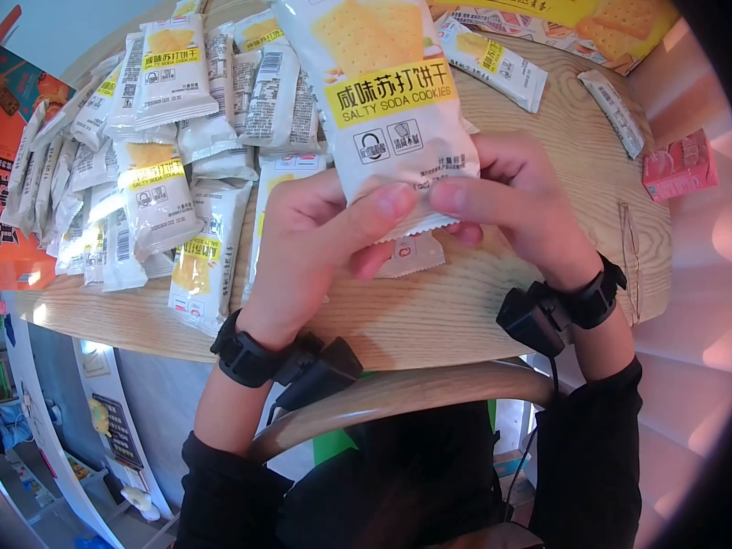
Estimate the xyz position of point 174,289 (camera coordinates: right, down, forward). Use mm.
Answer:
(-162, 15, 200)

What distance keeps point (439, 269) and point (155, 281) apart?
262 mm

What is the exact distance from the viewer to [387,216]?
4.41 inches

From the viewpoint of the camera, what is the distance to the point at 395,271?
21.0 cm

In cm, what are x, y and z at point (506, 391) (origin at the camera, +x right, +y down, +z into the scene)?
(13.8, 11.2, 23.0)

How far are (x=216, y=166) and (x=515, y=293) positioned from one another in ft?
0.842

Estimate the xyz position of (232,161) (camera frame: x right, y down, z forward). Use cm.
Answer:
(-10.6, -9.1, 19.6)

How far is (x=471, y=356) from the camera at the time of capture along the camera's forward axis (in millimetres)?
220

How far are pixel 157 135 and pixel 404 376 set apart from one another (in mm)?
297

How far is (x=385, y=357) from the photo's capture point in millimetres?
220

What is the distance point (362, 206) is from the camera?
0.112 m

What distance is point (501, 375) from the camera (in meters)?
0.238

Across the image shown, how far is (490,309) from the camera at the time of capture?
21.8cm

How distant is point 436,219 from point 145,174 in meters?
0.205

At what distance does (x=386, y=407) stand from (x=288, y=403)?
0.275ft

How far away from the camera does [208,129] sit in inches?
6.75

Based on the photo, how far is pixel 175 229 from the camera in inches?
6.84

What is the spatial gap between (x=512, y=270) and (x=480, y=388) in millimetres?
107
